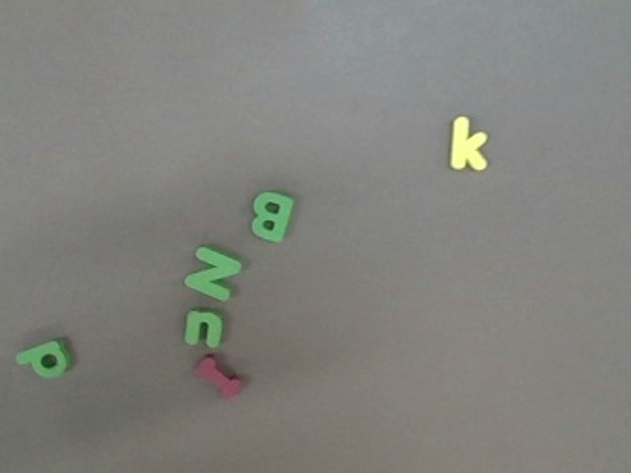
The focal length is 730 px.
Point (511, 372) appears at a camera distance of 20 in.
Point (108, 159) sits 19 in from the camera.
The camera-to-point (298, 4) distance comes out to 18 in.
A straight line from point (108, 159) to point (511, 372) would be 12 in long.
